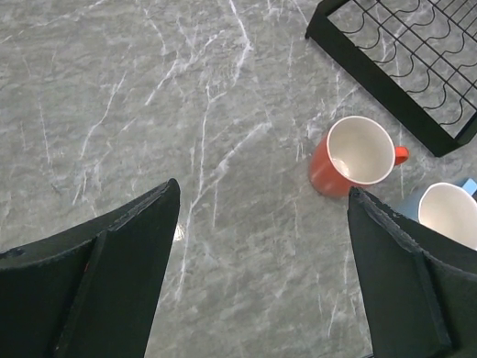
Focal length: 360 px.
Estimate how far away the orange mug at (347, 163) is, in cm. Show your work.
Physical size ≈ 11.3 cm
Opposite edges: (320, 192), (383, 128)
Apparent size = √((383 - 320)² + (192 - 128)²) = 90 px
Distance = focal length · physical size / apparent size = 360 · 11.3 / 90 = 45.2 cm
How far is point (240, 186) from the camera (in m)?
0.46
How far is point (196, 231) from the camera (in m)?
0.43
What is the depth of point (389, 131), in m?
0.54
